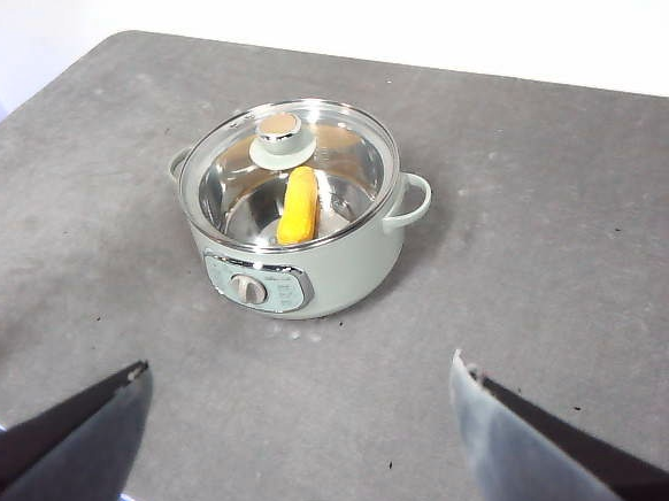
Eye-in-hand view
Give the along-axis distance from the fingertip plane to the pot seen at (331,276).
Approx. 0.369 m.
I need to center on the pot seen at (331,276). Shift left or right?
From what I can see, right.
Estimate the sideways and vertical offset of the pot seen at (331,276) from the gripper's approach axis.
It's 0.022 m to the right and 0.118 m down in the gripper's frame.
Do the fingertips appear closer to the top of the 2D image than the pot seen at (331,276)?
No.
